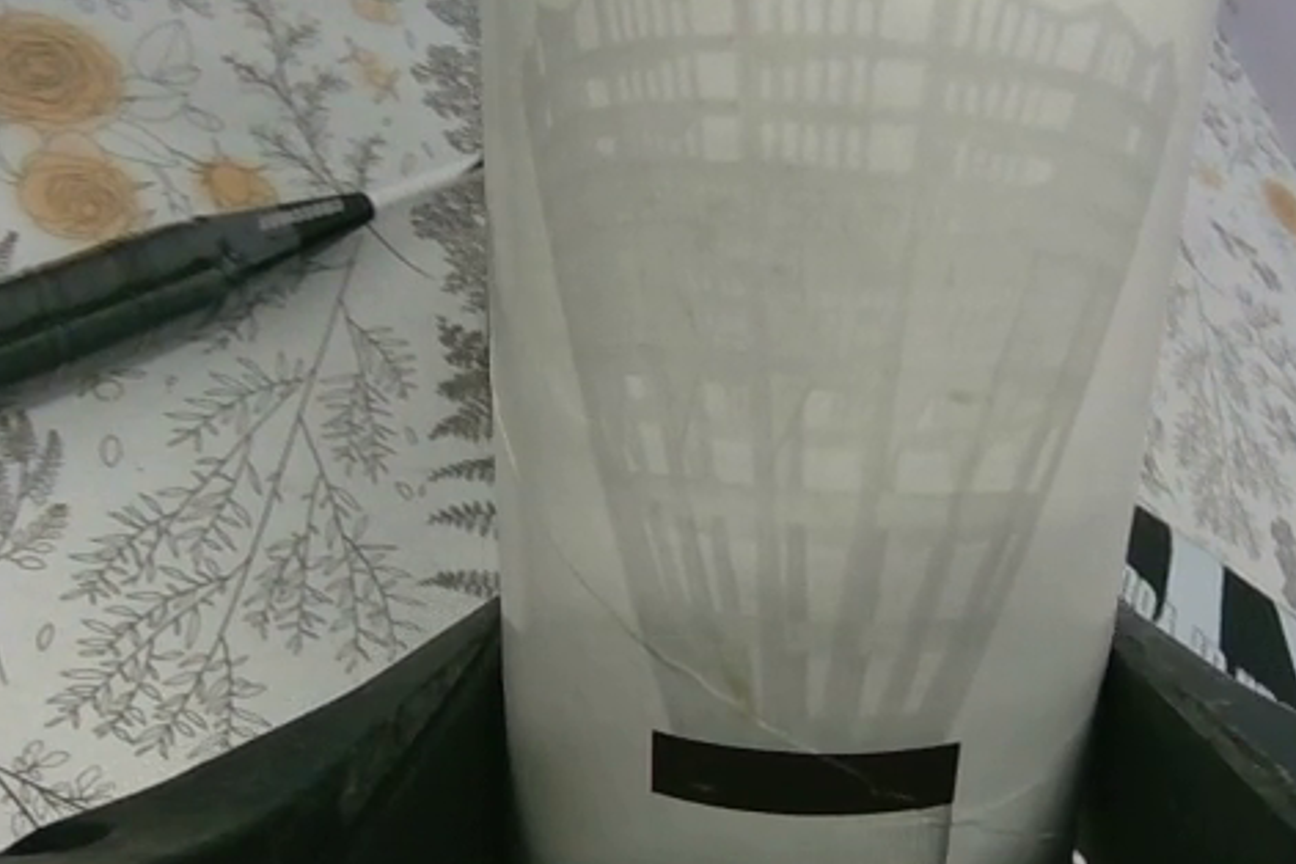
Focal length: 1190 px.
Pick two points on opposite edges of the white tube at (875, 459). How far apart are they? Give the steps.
Actual size ≈ 5.5 cm
Endpoints: (502, 459), (1137, 459)
Size in pixels = 1137 - 502 = 635 px
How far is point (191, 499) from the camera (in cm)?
28.0
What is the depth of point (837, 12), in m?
0.082
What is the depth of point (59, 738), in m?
0.244
